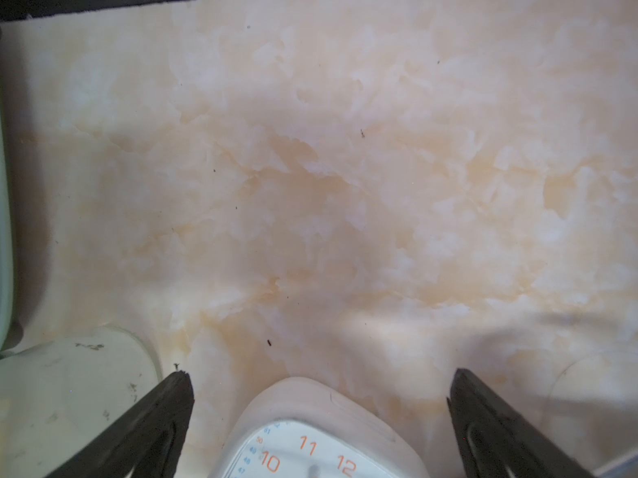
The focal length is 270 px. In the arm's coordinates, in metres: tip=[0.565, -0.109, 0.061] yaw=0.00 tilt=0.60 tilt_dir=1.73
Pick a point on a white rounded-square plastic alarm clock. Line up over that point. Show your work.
White rounded-square plastic alarm clock: at (305, 439)
Spot straight below the gripper: (324, 353)
Offset right in the picture ~ -0.004 m
Offset up in the picture ~ -0.018 m
Picture right, in the arm's axes = (cos(yaw), sin(yaw)) = (cos(0.00), sin(0.00)) = (1.000, 0.000)
Picture up, in the arm's axes = (-sin(yaw), cos(yaw)) = (0.000, 1.000)
Move = offset right * picture right + offset up * picture up = -0.004 * (1.000, 0.000) + (-0.018) * (0.000, 1.000) = (-0.004, -0.018) m
Target = tip + move = (0.565, -0.109) + (-0.004, -0.018) = (0.561, -0.127) m
Distance to move = sqrt((-0.004)**2 + (-0.018)**2) = 0.018 m
Lined up before the move (within 0.02 m)? 0.018 < 0.02, so yes
